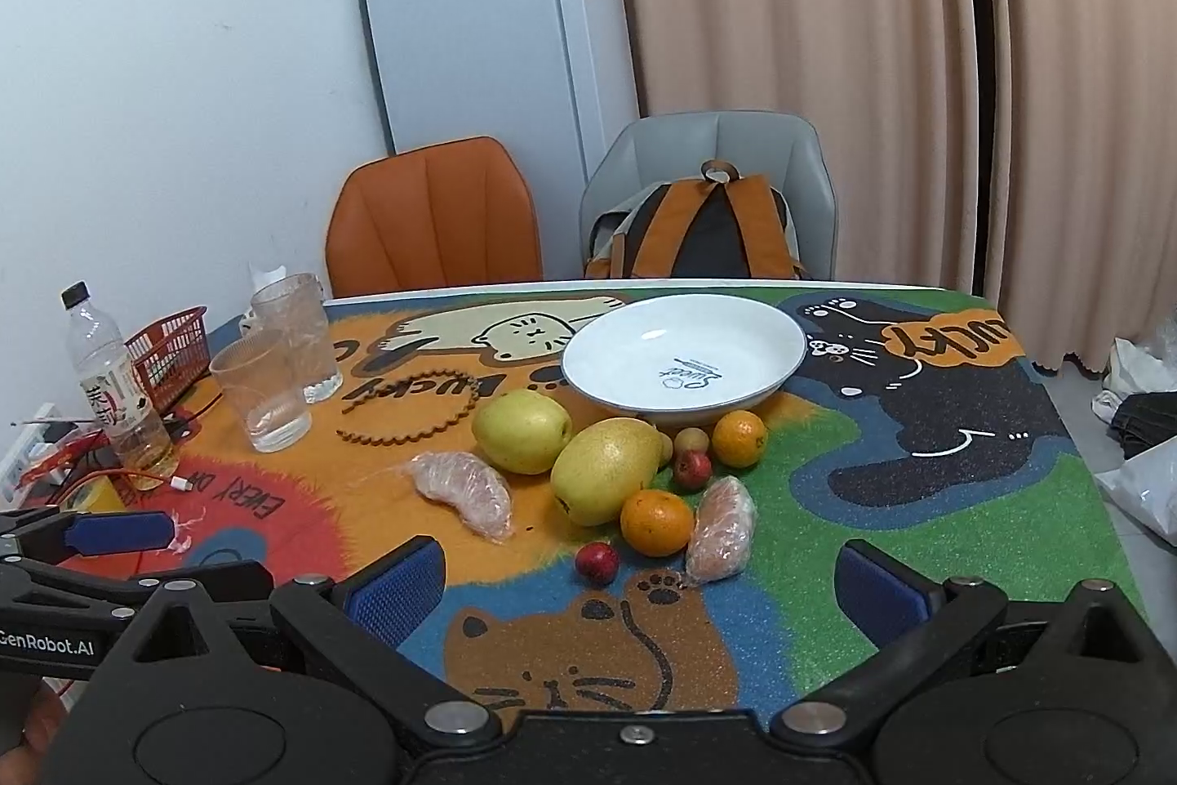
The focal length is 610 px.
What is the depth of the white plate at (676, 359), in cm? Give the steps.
Actual span ≈ 20.1 cm
Edge pixels: (564, 376), (805, 344)
Apparent span = √((805 − 564)² + (376 − 344)²) = 243 px
Distance from the camera = focal length × actual span / apparent span = 610 × 20.1 / 243 = 50.5 cm
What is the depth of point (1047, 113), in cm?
128.0
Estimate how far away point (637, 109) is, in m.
1.596
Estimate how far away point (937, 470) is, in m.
0.393
